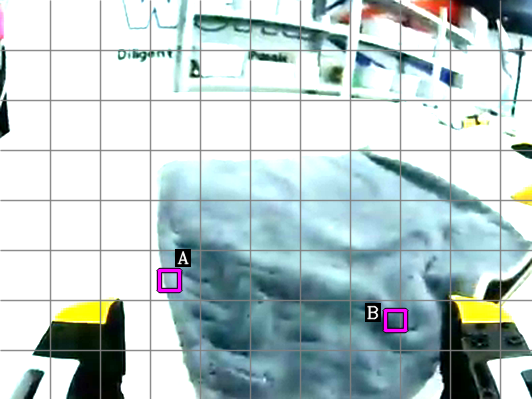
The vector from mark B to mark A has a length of 14 cm.
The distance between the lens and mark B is 15 cm.
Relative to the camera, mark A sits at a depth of 17 cm.
